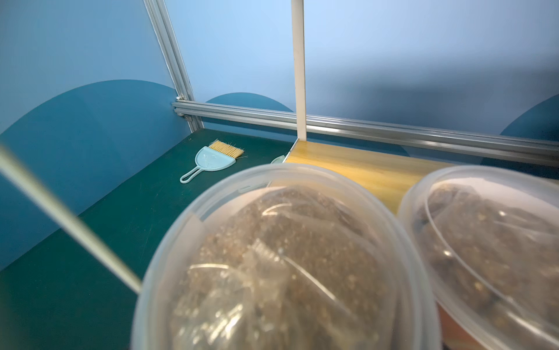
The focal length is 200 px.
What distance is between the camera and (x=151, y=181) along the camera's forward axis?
0.488 metres

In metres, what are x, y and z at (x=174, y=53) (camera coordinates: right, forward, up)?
(-0.296, 0.551, 0.295)

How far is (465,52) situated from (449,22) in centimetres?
5.3

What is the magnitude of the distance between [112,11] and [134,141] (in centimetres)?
26.6

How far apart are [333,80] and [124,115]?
504 millimetres

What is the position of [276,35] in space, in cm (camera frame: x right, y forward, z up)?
(-0.6, 43.4, 26.9)

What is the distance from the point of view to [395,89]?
39.4 cm

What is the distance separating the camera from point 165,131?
0.579 metres

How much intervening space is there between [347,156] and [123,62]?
54.4 cm

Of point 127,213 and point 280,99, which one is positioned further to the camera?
point 280,99

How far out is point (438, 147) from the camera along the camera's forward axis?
1.217 ft

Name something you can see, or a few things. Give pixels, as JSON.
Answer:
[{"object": "similar tub", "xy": [495, 257]}]

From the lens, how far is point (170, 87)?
572 millimetres

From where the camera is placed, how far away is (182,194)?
446 mm

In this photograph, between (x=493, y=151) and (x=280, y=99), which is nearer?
(x=493, y=151)

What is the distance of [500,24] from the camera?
0.960ft

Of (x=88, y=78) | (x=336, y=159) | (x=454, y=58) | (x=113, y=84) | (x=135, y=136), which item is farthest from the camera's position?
(x=135, y=136)

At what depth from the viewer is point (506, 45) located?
301 mm
